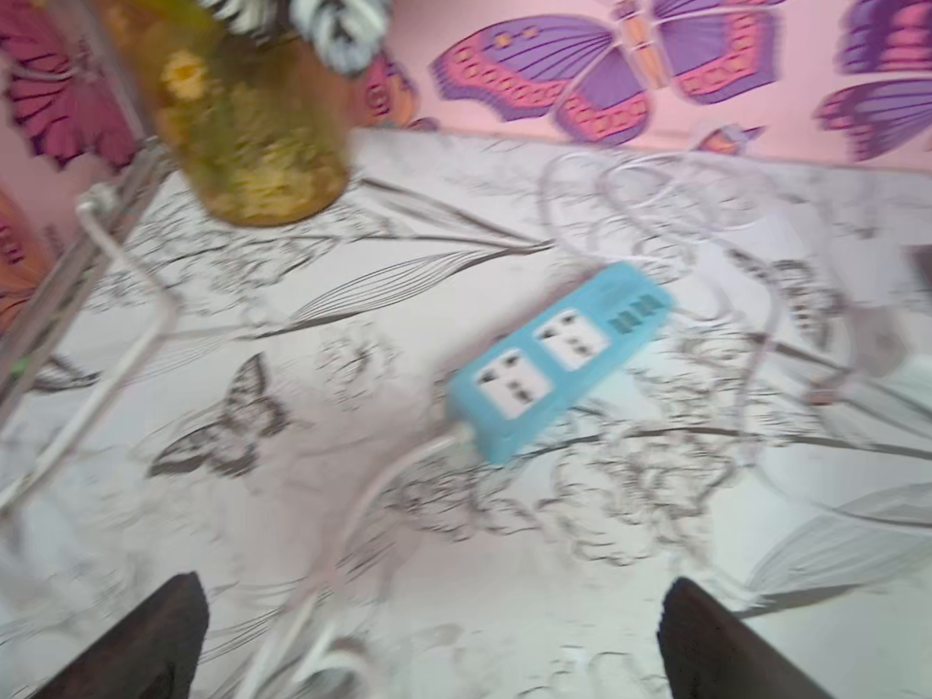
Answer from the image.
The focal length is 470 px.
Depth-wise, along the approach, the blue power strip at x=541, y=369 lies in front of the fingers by 173 millimetres.
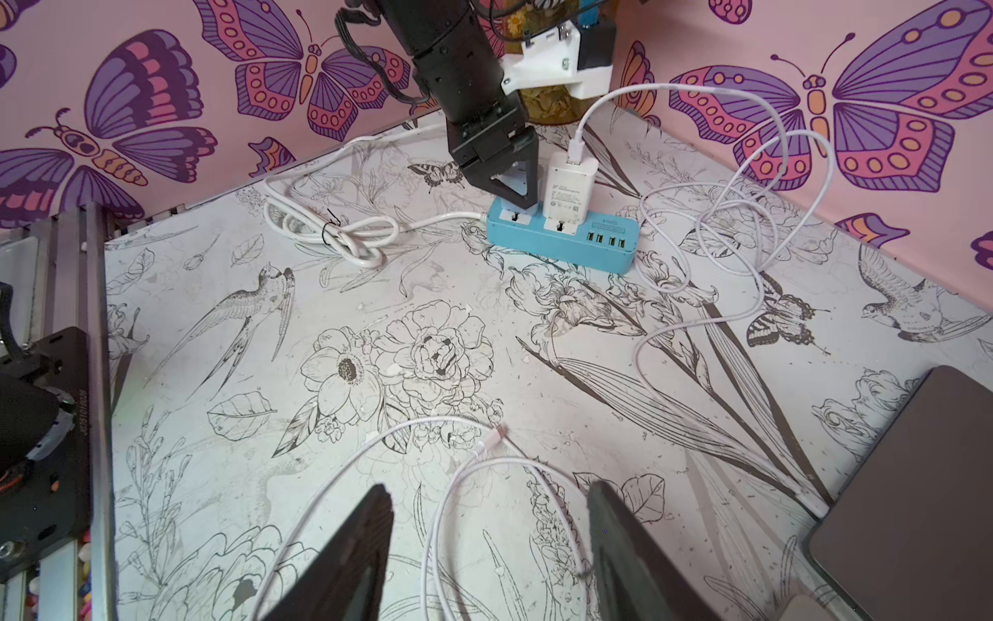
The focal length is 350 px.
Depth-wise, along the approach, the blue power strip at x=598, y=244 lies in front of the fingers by 280 millimetres.
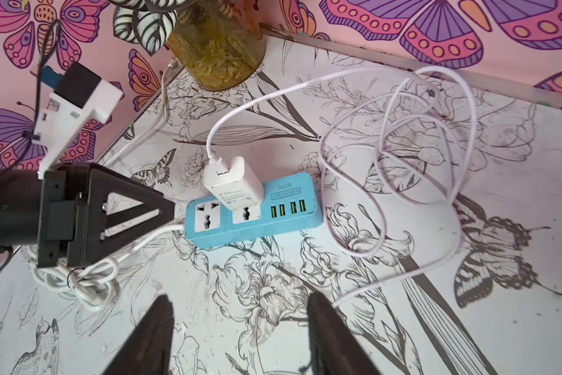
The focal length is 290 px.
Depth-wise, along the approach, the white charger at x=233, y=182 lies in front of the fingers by 174 millimetres.
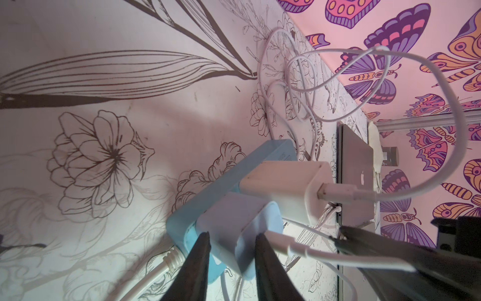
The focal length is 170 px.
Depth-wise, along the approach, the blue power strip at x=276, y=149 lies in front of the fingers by 100 millimetres.
